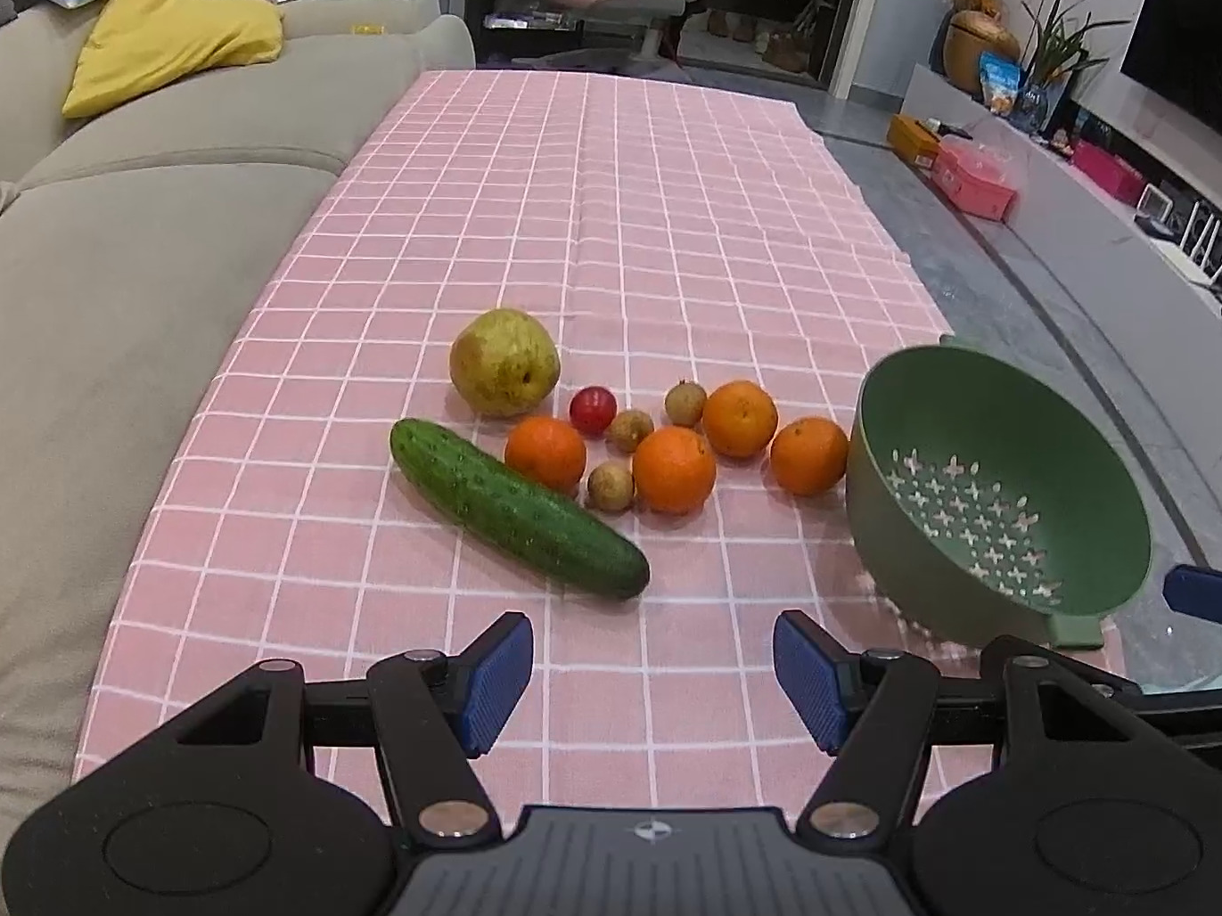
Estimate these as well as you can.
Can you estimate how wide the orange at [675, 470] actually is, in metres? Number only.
0.044
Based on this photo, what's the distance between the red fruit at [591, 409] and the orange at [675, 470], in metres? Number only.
0.075
